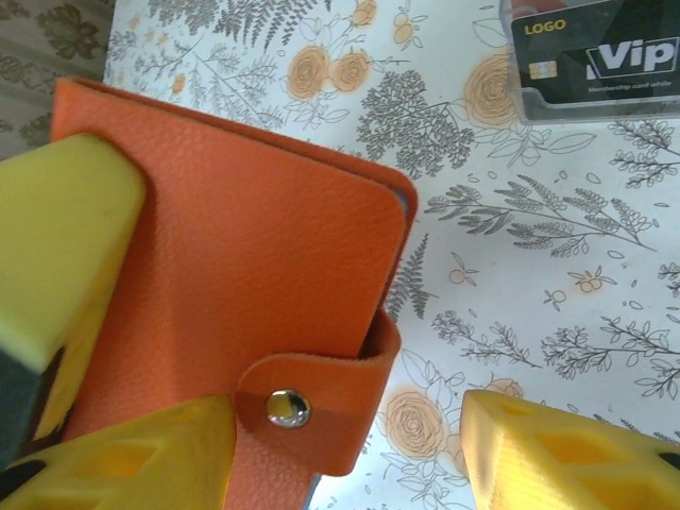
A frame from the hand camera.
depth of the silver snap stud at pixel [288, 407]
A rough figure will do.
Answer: 4 inches.
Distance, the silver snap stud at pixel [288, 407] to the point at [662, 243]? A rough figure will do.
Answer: 7 inches.
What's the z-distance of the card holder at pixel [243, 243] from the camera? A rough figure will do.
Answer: 3 inches.
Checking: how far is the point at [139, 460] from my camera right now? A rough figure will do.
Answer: 3 inches.
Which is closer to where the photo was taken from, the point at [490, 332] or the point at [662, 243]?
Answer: The point at [662, 243].
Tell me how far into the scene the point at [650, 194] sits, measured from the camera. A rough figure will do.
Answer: 7 inches.
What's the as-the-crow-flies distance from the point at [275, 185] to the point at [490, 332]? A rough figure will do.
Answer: 7 inches.
